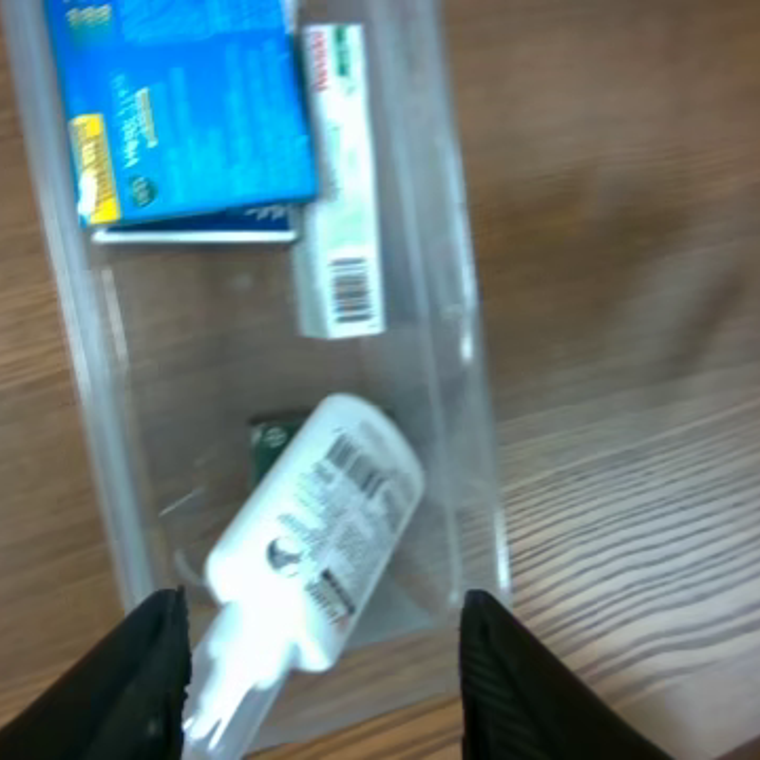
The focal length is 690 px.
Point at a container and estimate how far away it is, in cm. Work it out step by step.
Position in the image: (197, 359)
Edge pixels: (76, 381), (479, 325)
Apparent span = √((479 - 76)² + (381 - 325)²) = 407 px
Physical span ≈ 19.2 cm
Depth = focal length · physical span / apparent span = 690 · 19.2 / 407 = 32.6 cm
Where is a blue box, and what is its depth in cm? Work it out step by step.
Position in the image: (180, 81)
Edge pixels: (65, 115), (298, 85)
Apparent span = √((298 - 65)² + (115 - 85)²) = 235 px
Physical span ≈ 7.7 cm
Depth = focal length · physical span / apparent span = 690 · 7.7 / 235 = 22.6 cm
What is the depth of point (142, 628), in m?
0.08
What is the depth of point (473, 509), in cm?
35.2
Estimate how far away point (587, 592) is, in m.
0.37
